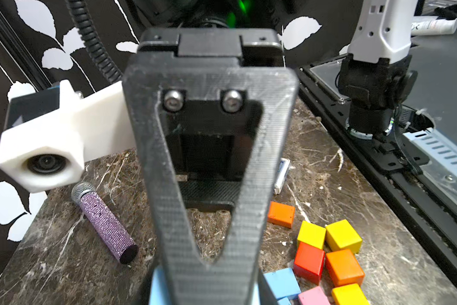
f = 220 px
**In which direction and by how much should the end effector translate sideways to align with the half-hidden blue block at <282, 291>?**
2.7 centimetres to the right

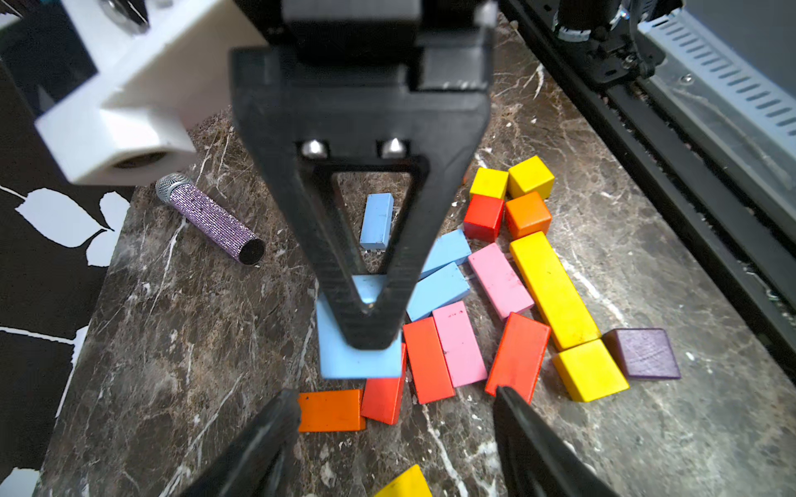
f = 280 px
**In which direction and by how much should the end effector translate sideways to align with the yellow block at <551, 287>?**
13.2 centimetres to the right

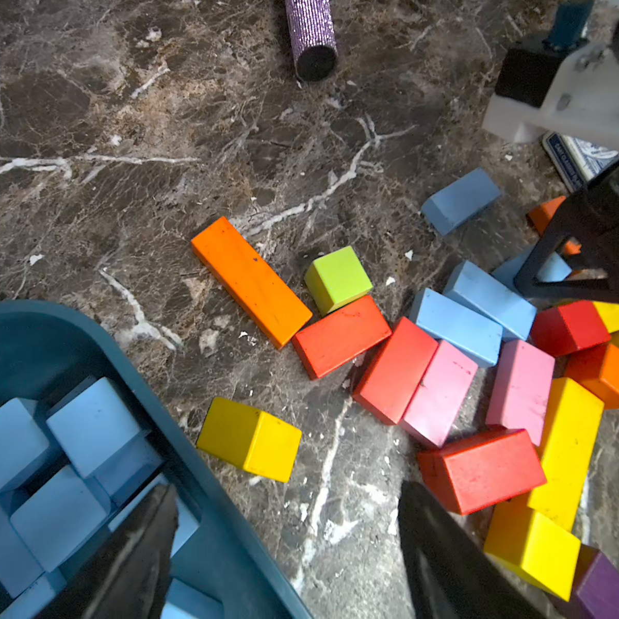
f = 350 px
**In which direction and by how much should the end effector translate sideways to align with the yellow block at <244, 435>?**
2.0 centimetres to the left

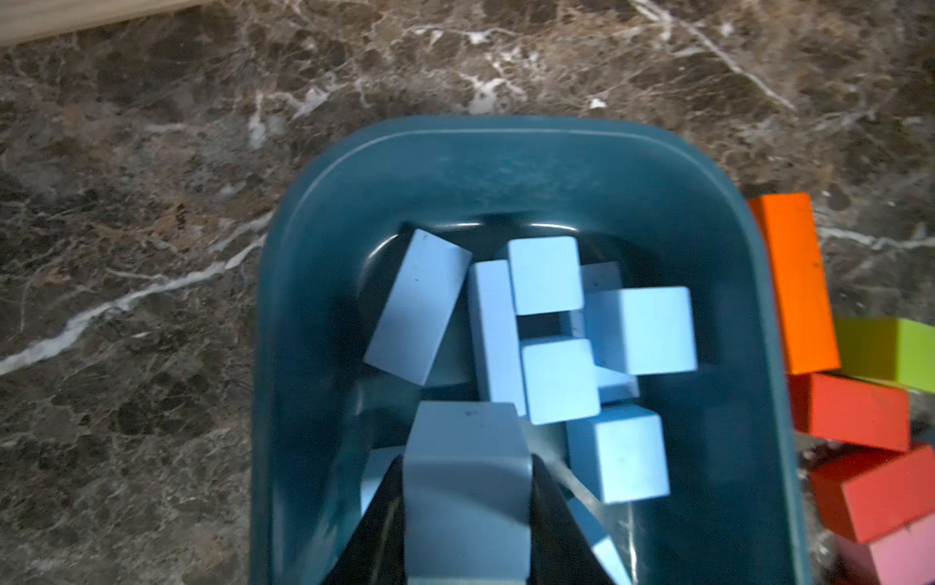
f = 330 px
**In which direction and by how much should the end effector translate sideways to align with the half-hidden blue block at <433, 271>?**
1.2 centimetres to the left

